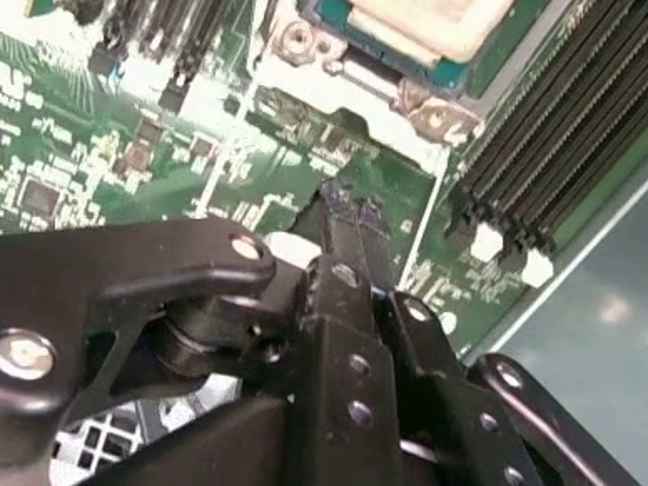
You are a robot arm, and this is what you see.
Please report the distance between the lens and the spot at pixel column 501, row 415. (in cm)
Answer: 9.9 centimeters
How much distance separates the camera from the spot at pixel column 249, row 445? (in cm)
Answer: 7.6 centimeters
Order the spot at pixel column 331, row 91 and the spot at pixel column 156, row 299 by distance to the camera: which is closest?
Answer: the spot at pixel column 156, row 299
